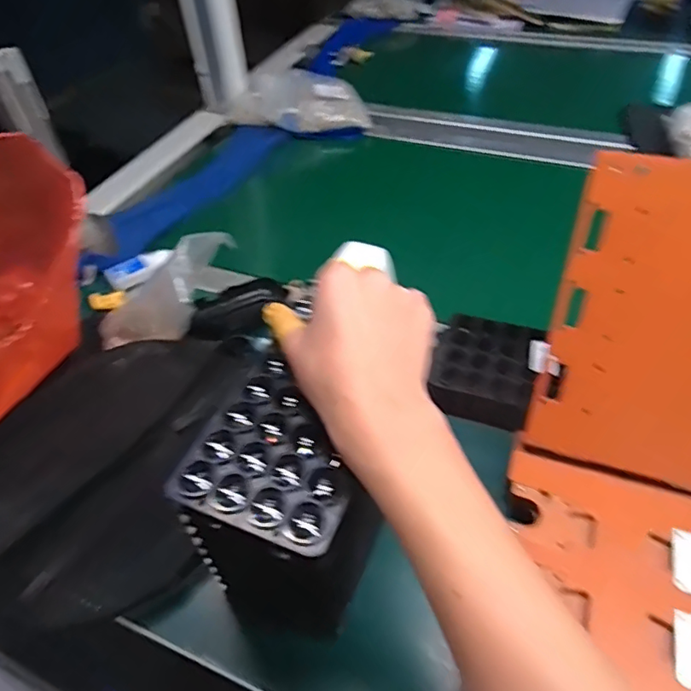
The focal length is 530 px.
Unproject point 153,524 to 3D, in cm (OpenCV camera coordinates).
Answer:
(-16.0, 14.9, 44.2)

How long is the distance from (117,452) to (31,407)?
3.54 inches

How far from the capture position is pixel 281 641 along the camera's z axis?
0.409 metres

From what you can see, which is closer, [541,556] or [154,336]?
[541,556]

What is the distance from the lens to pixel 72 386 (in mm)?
492

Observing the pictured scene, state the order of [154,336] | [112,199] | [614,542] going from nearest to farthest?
[614,542] < [154,336] < [112,199]

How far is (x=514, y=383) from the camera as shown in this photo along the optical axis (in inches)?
19.53

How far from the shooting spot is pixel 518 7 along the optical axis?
1.252 metres

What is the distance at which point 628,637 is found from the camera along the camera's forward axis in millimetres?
349

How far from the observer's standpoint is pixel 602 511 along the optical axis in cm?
40.8

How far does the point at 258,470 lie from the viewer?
31.4 centimetres

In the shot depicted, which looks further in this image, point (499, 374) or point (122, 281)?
point (122, 281)

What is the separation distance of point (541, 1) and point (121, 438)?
1367 mm

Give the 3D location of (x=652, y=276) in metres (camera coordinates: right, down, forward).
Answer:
(0.227, -0.051, 0.393)

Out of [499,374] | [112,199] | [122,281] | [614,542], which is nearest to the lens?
[614,542]

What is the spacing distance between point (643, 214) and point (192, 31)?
35.38 inches

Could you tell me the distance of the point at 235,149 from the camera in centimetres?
91.6

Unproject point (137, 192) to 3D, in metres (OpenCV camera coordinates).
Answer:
(-0.337, -0.249, 0.863)

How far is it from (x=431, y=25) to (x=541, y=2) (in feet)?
0.871

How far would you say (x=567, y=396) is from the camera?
42.4 centimetres

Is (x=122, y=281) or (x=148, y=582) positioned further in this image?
(x=122, y=281)

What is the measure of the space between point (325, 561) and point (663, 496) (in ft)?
0.881

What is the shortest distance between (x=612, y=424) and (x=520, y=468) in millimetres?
79
